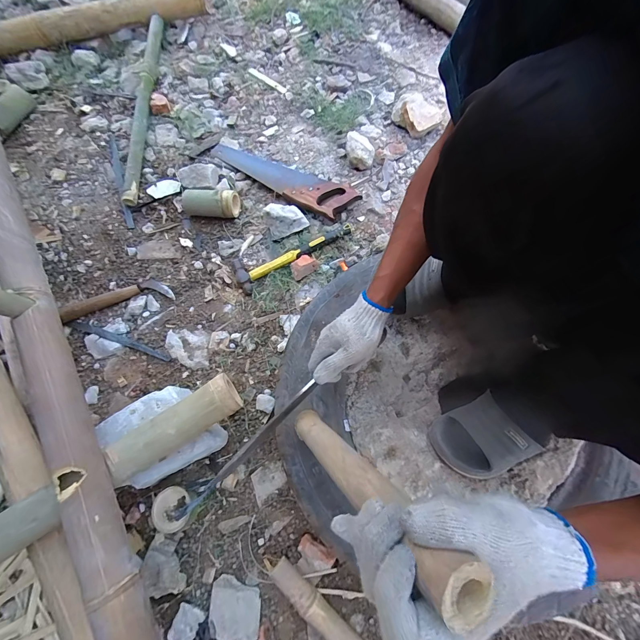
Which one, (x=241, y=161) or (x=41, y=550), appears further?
(x=241, y=161)

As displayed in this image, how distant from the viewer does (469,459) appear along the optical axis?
0.458m

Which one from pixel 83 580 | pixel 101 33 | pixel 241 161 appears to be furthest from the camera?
pixel 101 33

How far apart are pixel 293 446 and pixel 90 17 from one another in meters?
1.500

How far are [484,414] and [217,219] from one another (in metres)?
0.776

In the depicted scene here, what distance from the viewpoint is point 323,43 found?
1.082 m

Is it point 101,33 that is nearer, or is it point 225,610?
point 225,610

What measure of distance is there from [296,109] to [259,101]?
13.6 centimetres

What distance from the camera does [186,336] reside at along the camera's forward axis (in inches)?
29.20

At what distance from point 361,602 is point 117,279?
2.815 feet

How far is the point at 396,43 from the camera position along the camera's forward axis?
107.0 centimetres

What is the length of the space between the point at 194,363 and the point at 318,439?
16.98 inches

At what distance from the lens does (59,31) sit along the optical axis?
105.7 centimetres

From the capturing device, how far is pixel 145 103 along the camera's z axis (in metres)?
0.964

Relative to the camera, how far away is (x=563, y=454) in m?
0.467

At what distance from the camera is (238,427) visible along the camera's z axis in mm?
674

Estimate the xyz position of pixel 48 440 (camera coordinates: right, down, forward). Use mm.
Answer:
(-410, 182, 479)

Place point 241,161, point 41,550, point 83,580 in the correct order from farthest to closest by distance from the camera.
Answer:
point 241,161 → point 41,550 → point 83,580

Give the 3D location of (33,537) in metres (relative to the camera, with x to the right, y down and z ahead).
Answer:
(-0.451, 0.342, 0.501)

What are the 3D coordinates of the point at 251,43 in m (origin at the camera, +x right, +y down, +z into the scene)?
(-0.241, -0.967, 1.110)

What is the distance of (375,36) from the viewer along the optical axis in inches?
42.89

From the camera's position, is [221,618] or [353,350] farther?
[221,618]

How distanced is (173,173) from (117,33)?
26.19 inches
